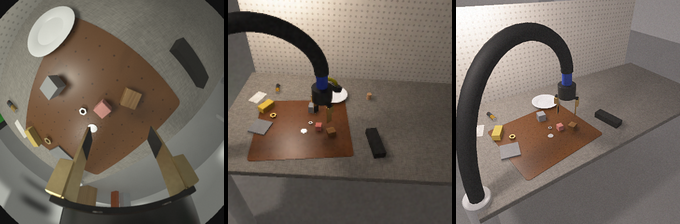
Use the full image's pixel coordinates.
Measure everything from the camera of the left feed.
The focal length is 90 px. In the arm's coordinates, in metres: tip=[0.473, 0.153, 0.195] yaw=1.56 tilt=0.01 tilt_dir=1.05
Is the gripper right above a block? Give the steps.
Block: at (130, 98)
Where the gripper would land: (117, 107)
Offset right in the image ~ 0.026 m
Offset up in the image ~ 0.028 m
Image right, in the arm's axes = (cos(yaw), sin(yaw)) = (cos(1.56), sin(1.56)) = (0.011, 1.000)
Image up, in the arm's axes = (-sin(yaw), cos(yaw)) = (-1.000, 0.011)
Move = offset right * image right + offset up * image up = 0.026 * (0.011, 1.000) + 0.028 * (-1.000, 0.011) = (-0.028, 0.026) m
Goal = tip + move = (0.473, 0.153) + (-0.028, 0.026) = (0.445, 0.179) m
Length of the move = sqrt((-0.028)**2 + 0.026**2) = 0.038 m
Lined up (within 0.02 m)? 0.038 >= 0.02, so no
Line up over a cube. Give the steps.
Cube: at (103, 108)
Where the gripper would land: (117, 107)
Offset right in the image ~ -0.029 m
Offset up in the image ~ 0.008 m
Image right, in the arm's axes = (cos(yaw), sin(yaw)) = (cos(1.56), sin(1.56)) = (0.011, 1.000)
Image up, in the arm's axes = (-sin(yaw), cos(yaw)) = (-1.000, 0.011)
Move = offset right * image right + offset up * image up = -0.029 * (0.011, 1.000) + 0.008 * (-1.000, 0.011) = (-0.008, -0.029) m
Goal = tip + move = (0.473, 0.153) + (-0.008, -0.029) = (0.465, 0.124) m
Length of the move = sqrt((-0.008)**2 + (-0.029)**2) = 0.030 m
Already lined up (within 0.02 m)? 0.030 >= 0.02, so no
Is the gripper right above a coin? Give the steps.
Coin: at (93, 127)
Where the gripper would land: (117, 107)
Offset right in the image ~ -0.059 m
Offset up in the image ~ -0.054 m
Image right, in the arm's axes = (cos(yaw), sin(yaw)) = (cos(1.56), sin(1.56)) = (0.011, 1.000)
Image up, in the arm's axes = (-sin(yaw), cos(yaw)) = (-1.000, 0.011)
Move = offset right * image right + offset up * image up = -0.059 * (0.011, 1.000) + (-0.054) * (-1.000, 0.011) = (0.053, -0.060) m
Goal = tip + move = (0.473, 0.153) + (0.053, -0.060) = (0.526, 0.093) m
Length of the move = sqrt(0.053**2 + (-0.060)**2) = 0.080 m
Lined up (within 0.02 m)? 0.080 >= 0.02, so no
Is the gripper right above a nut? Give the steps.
Nut: at (82, 112)
Where the gripper would land: (117, 107)
Offset right in the image ~ -0.083 m
Offset up in the image ~ -0.009 m
Image right, in the arm's axes = (cos(yaw), sin(yaw)) = (cos(1.56), sin(1.56)) = (0.011, 1.000)
Image up, in the arm's axes = (-sin(yaw), cos(yaw)) = (-1.000, 0.011)
Move = offset right * image right + offset up * image up = -0.083 * (0.011, 1.000) + (-0.009) * (-1.000, 0.011) = (0.008, -0.083) m
Goal = tip + move = (0.473, 0.153) + (0.008, -0.083) = (0.481, 0.070) m
Length of the move = sqrt(0.008**2 + (-0.083)**2) = 0.083 m
Lined up (within 0.02 m)? 0.083 >= 0.02, so no
